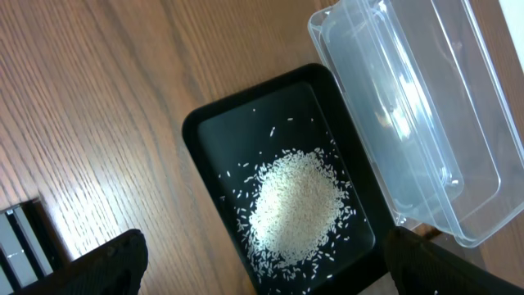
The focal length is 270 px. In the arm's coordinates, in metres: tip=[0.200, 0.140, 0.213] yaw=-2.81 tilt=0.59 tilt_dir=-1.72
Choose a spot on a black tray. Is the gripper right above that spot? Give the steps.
Black tray: at (226, 129)
Going straight down, the gripper lands at: (207, 188)
Error right in the image ~ 0.021 m
Error up in the image ~ 0.067 m
Image right, in the arm's axes = (cos(yaw), sin(yaw)) = (cos(-2.81), sin(-2.81)) = (-0.946, -0.326)
Image up, in the arm's axes = (-sin(yaw), cos(yaw)) = (0.326, -0.946)
Move = error right * image right + error up * image up = 0.021 * (-0.946, -0.326) + 0.067 * (0.326, -0.946) = (0.002, -0.070) m
Target = tip + move = (0.200, 0.140) + (0.002, -0.070) = (0.202, 0.070) m
Distance to move = sqrt(0.002**2 + (-0.070)**2) = 0.070 m
Lined up (within 0.02 m)? 0.070 >= 0.02, so no
